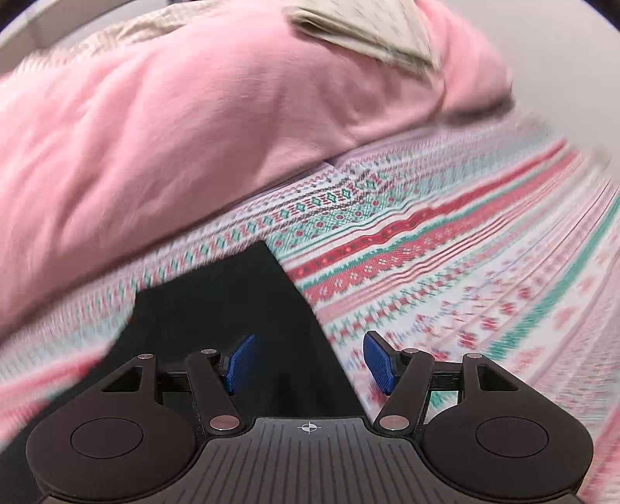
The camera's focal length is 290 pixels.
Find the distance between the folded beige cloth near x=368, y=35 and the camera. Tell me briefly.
The folded beige cloth near x=368, y=35 has a depth from the camera of 26.1 cm.

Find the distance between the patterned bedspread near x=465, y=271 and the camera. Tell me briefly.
The patterned bedspread near x=465, y=271 has a depth from the camera of 24.1 cm.

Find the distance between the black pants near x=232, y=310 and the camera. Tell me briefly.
The black pants near x=232, y=310 has a depth from the camera of 22.8 cm.

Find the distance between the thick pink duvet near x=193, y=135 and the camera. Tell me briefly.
The thick pink duvet near x=193, y=135 has a depth from the camera of 25.0 cm.

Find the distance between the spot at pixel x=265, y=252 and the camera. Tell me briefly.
The spot at pixel x=265, y=252 has a depth from the camera of 26.9 cm.

